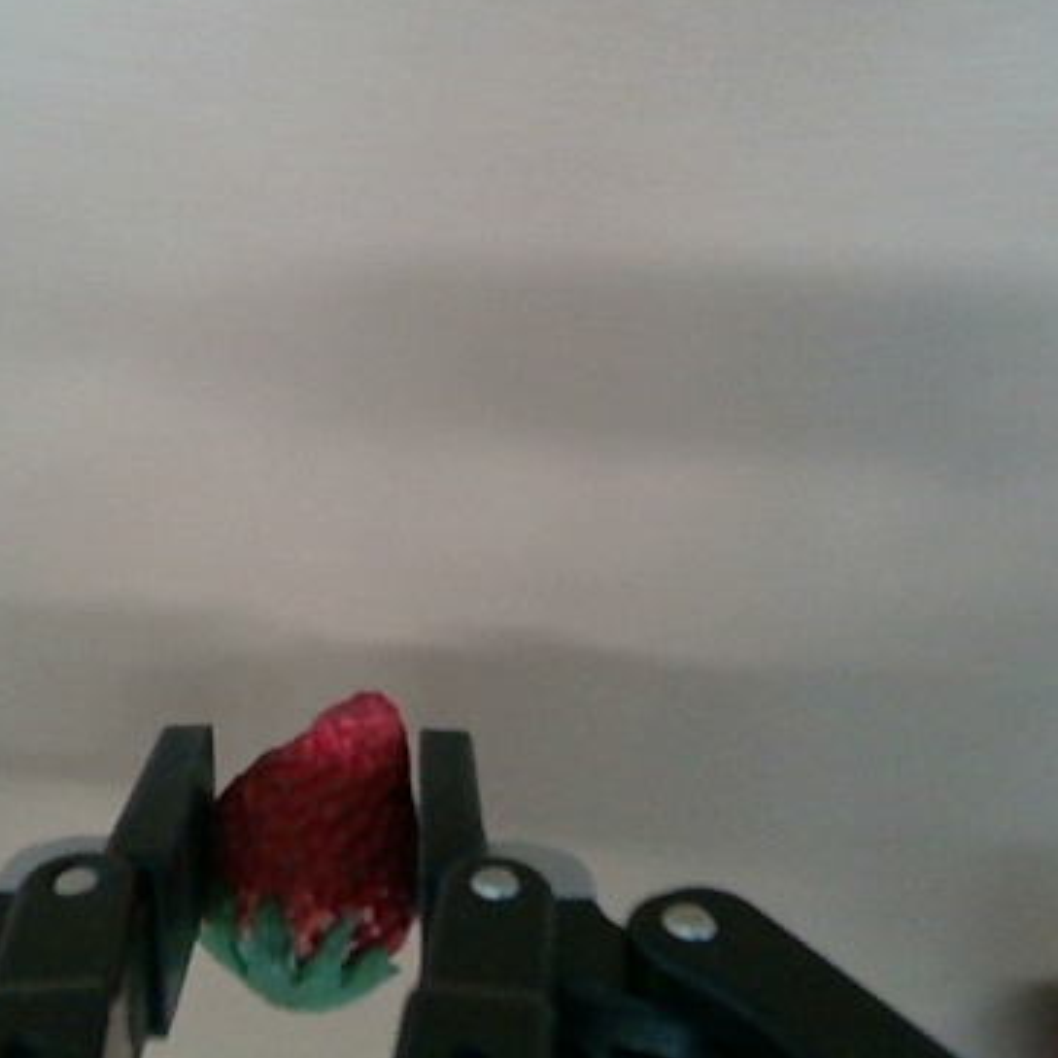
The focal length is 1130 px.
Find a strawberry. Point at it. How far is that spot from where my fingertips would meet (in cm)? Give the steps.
Where the fingertips would meet: at (320, 797), depth ≈ 16.4 cm
Strawberry: at (319, 837), depth ≈ 13.7 cm
Forward = object depth - fingertip depth = 13.7 - 16.4 = -2.7 cm
Right of the fingertips ≈ 0.2 cm
Down from the fingertips ≈ -0.5 cm
Straight-line distance = √(forward² + right² + down²) = √((-2.7)² + 0.2² + (-0.5)²) = 2.8 cm
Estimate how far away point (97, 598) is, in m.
0.204
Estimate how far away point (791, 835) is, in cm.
21.0
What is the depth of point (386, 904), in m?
0.137
